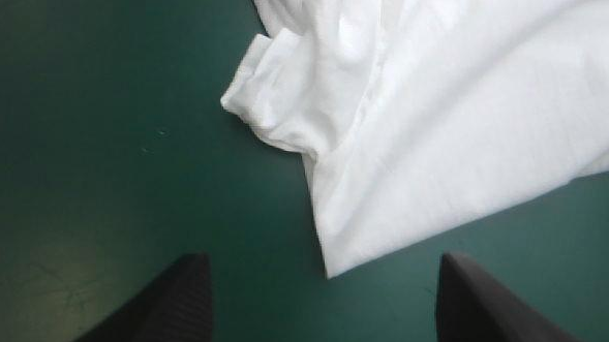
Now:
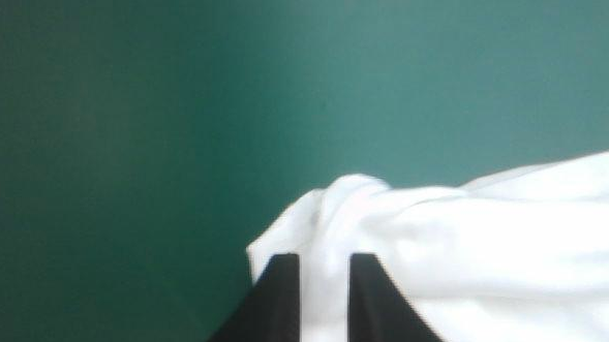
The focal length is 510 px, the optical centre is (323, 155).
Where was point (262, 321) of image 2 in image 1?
on the gripper
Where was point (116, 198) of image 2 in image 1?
out of view
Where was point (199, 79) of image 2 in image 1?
out of view
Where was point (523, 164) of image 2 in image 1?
out of view
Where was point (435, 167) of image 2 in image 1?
out of view
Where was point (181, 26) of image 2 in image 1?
out of view
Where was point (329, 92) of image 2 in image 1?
out of view
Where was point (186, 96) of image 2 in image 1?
out of view
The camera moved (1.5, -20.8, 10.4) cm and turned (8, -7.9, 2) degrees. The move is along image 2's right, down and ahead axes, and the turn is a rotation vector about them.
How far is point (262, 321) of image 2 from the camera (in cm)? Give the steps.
Match in image 1: it moves with the camera, so can't triangulate
Depth by eye: about 8.6 cm
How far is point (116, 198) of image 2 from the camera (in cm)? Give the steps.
Match in image 1: out of view, so can't triangulate
Depth by eye: about 24.3 cm
